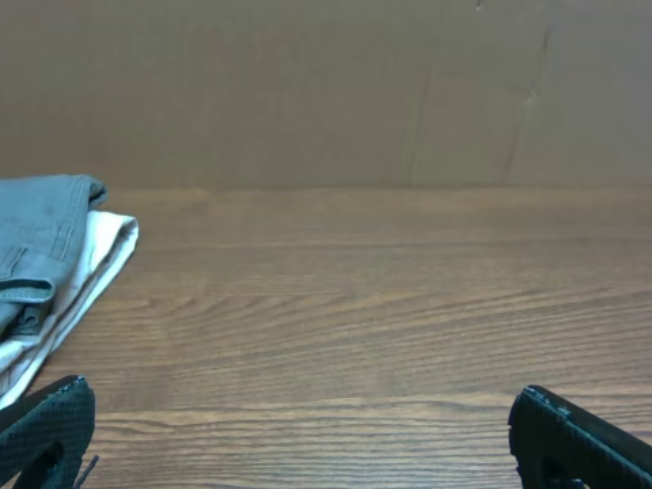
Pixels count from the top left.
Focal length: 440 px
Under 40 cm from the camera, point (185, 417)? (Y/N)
Y
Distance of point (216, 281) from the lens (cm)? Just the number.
41.3
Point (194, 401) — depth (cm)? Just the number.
29.2
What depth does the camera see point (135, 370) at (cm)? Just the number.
31.2
